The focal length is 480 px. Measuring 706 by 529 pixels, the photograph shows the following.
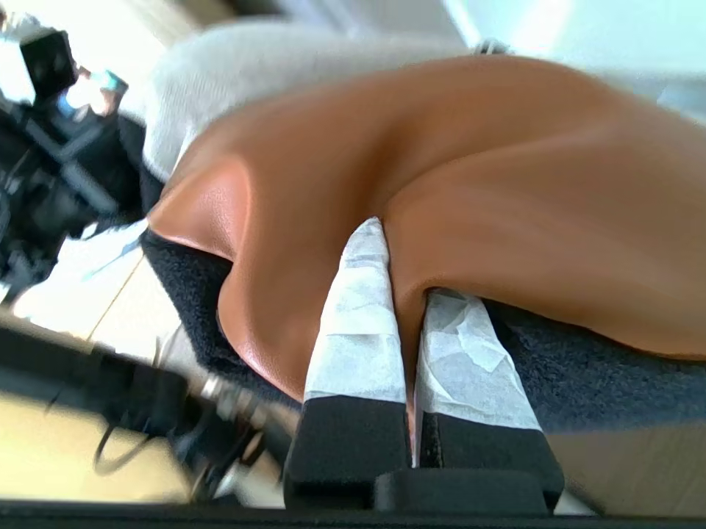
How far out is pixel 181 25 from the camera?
577 mm

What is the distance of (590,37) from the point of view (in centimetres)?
59.7

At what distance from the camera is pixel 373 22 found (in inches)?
22.58

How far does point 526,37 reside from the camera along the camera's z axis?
674 millimetres

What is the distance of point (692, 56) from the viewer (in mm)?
499

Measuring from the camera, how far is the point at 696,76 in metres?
0.495

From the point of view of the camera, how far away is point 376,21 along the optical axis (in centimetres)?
57.2

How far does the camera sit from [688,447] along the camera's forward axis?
78.3 cm
